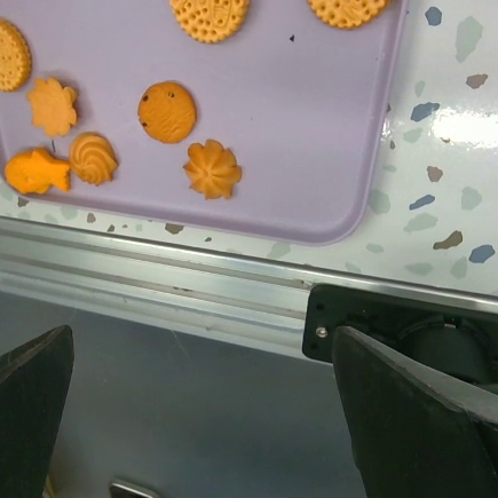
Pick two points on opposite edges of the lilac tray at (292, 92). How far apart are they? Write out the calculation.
Real size ≈ 13.6 cm
Edge pixels: (179, 26), (179, 222)
Apparent size = 222 - 26 = 196 px
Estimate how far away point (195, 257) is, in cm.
37.6
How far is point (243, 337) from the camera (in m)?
0.401
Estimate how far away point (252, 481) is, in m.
0.503
